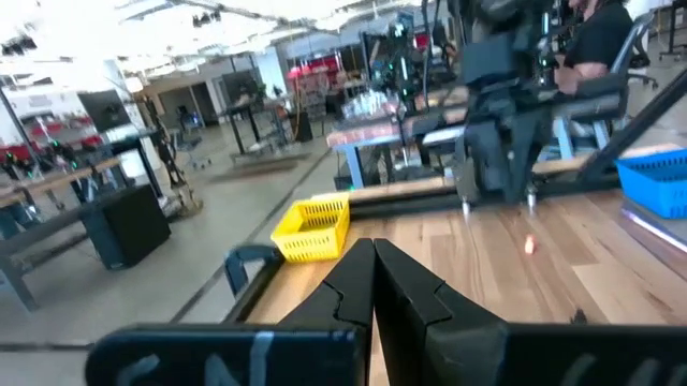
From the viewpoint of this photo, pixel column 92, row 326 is 2.15 metres away.
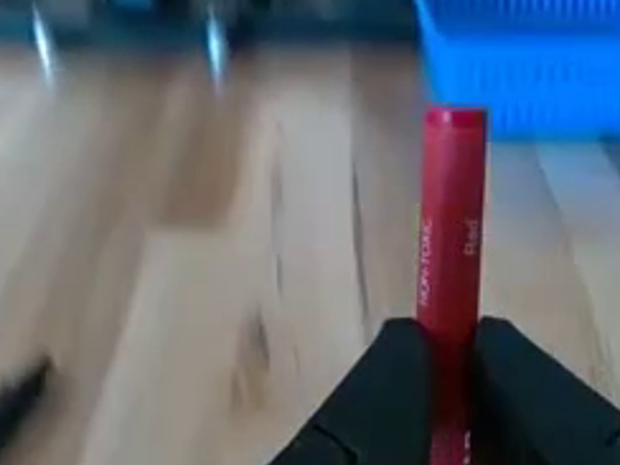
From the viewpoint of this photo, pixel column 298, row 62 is 0.52 metres away.
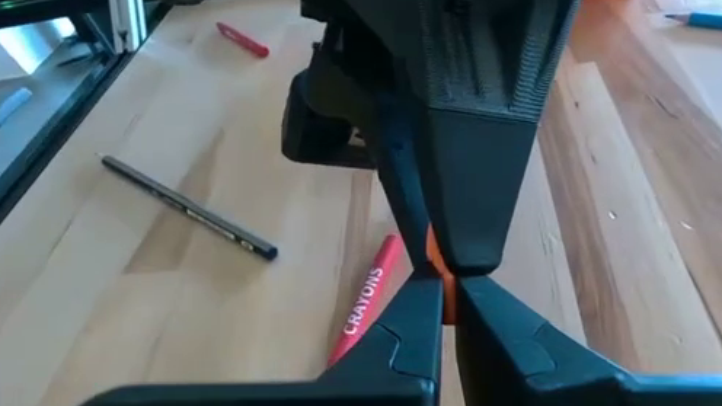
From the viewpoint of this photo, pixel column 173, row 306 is 0.22 metres away.
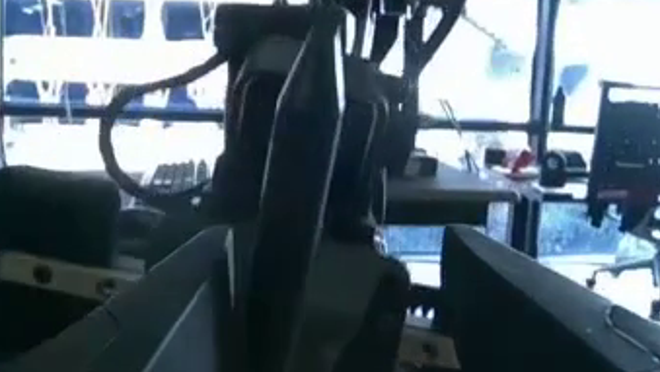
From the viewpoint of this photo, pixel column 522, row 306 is 0.08 metres away.
